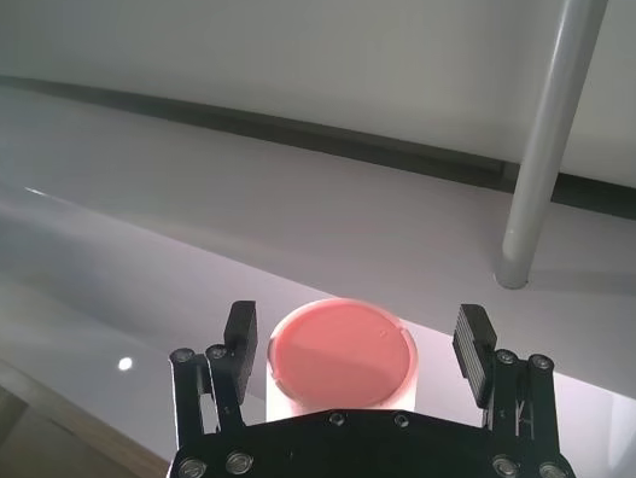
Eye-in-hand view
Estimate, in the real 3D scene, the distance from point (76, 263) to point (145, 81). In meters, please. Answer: 0.50 metres
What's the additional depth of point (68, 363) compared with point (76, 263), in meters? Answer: 0.19 metres
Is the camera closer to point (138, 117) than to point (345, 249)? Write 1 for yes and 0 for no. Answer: 0
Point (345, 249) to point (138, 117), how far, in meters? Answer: 0.78 metres
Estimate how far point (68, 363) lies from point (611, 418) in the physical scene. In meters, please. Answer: 1.41 metres
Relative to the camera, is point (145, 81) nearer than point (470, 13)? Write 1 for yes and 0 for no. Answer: 0
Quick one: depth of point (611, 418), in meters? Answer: 0.61 metres
